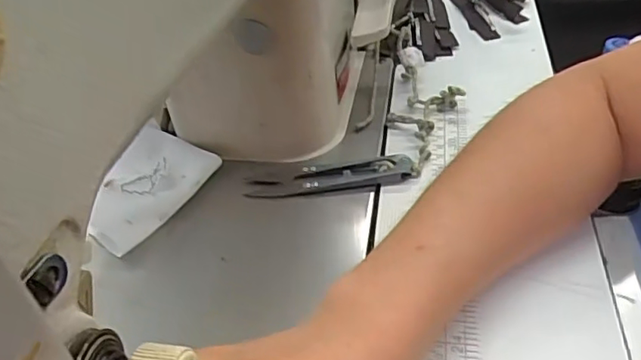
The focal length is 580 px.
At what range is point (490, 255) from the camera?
264 mm

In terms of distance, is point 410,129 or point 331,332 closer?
point 331,332

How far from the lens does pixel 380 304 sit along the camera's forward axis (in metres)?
0.236

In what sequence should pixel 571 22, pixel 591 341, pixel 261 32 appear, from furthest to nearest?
1. pixel 571 22
2. pixel 261 32
3. pixel 591 341

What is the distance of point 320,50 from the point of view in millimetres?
360

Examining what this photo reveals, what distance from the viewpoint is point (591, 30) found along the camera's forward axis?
1.385 meters

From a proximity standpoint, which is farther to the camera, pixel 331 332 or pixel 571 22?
pixel 571 22

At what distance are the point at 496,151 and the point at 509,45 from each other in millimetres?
218

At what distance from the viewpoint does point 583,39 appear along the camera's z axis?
54.58 inches

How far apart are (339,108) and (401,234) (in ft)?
0.483

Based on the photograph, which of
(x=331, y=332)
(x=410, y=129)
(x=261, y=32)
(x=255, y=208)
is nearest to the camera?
(x=331, y=332)

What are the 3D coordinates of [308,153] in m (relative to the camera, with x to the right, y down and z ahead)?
(-0.008, -0.018, 0.381)

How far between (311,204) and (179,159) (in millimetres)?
91

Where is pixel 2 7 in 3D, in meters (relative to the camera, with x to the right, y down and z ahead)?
(-0.350, -0.190, 0.634)

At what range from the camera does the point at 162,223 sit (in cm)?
34.0

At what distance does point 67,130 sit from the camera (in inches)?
30.68

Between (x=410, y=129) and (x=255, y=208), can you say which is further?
(x=410, y=129)

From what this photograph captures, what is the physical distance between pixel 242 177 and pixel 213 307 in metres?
0.085

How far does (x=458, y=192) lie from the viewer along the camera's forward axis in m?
0.278

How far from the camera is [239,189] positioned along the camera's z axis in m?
0.361

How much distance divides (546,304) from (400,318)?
0.315ft

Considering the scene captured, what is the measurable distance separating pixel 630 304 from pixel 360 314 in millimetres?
461

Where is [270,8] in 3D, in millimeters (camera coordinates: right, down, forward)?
(-27, -93, 312)
